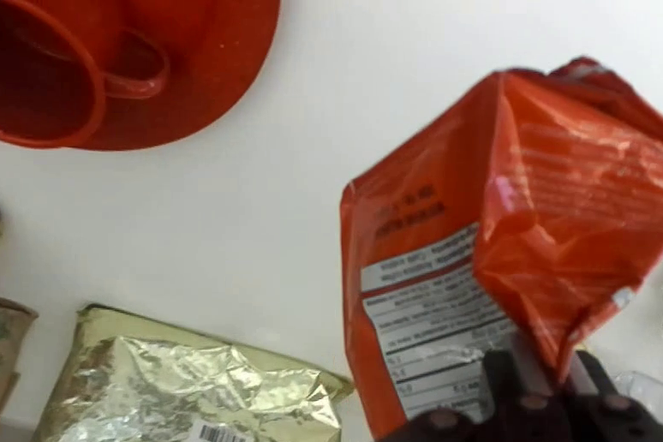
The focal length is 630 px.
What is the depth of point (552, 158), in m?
0.13
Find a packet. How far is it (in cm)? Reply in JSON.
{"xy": [514, 217], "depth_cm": 13.4}
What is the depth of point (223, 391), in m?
0.59
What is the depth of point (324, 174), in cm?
47.0
